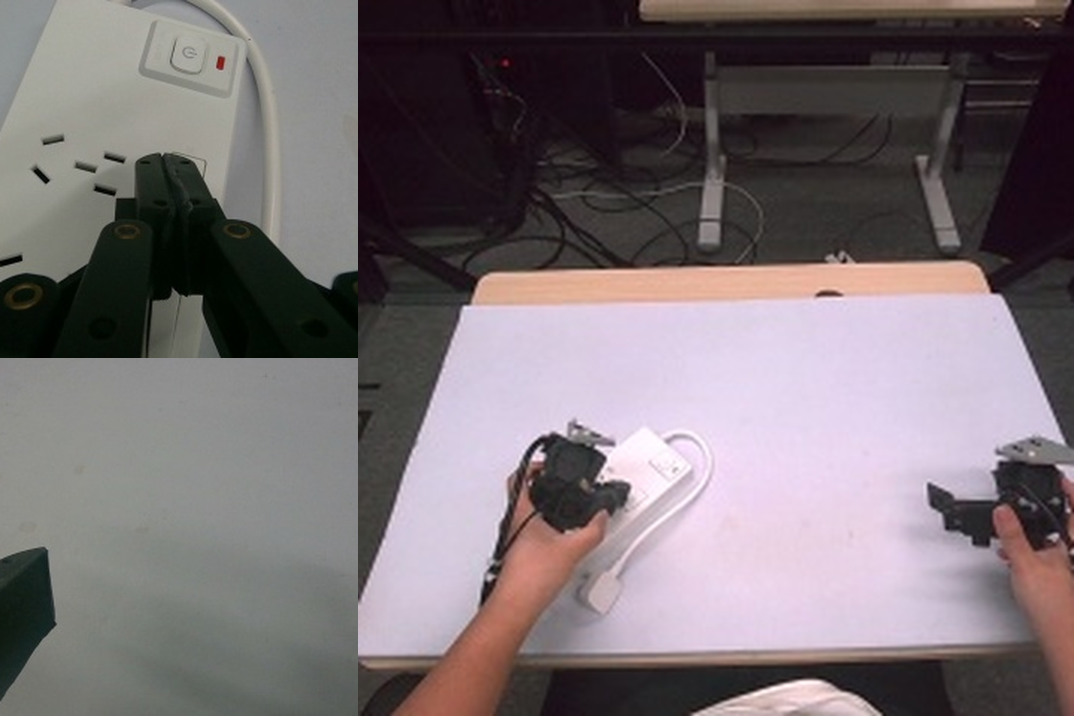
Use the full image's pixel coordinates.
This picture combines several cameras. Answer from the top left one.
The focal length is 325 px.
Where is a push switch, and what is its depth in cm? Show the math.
Pixel: (188, 57)
Endpoints: (174, 50), (203, 57)
Size in the image = sqrt((203 - 174)**2 + (57 - 50)**2) = 30 px
Real size ~ 1.2 cm
Distance = focal length * real size / size in the image = 325 * 1.2 / 30 = 13.0 cm
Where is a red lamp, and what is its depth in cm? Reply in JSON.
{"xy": [221, 63], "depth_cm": 13.4}
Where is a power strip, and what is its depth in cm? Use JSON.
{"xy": [122, 149], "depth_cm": 12.0}
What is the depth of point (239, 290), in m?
0.060
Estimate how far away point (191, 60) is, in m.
0.132
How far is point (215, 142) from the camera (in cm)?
12.5
